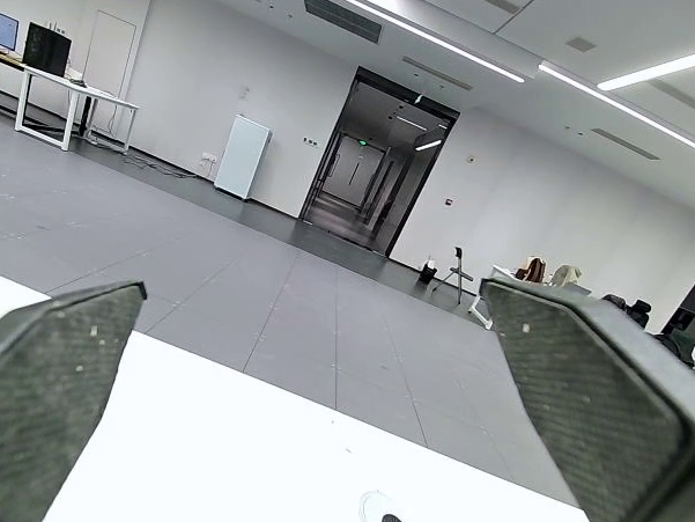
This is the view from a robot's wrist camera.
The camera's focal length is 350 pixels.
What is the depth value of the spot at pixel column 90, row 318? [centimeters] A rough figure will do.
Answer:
7
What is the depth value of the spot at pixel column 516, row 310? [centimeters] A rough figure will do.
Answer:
8
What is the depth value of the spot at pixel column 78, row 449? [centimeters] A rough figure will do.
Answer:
7
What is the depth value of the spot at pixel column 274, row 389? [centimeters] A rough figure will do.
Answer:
46
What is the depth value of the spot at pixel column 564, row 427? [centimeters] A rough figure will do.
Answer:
7
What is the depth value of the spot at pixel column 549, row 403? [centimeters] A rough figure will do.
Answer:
7
